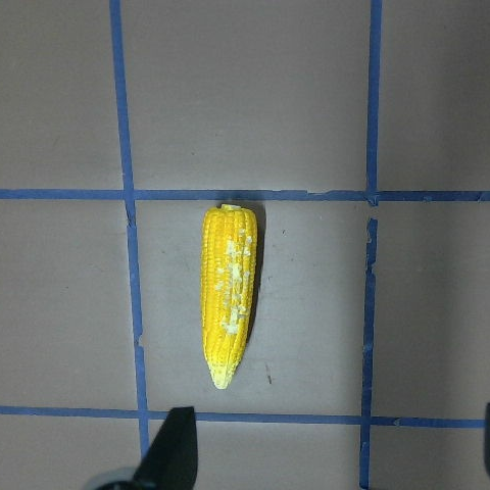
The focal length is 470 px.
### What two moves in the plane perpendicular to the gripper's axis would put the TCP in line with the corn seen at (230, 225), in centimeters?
7.6 cm left and 4.8 cm up

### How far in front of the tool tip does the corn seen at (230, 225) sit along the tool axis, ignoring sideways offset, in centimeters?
27.4 cm

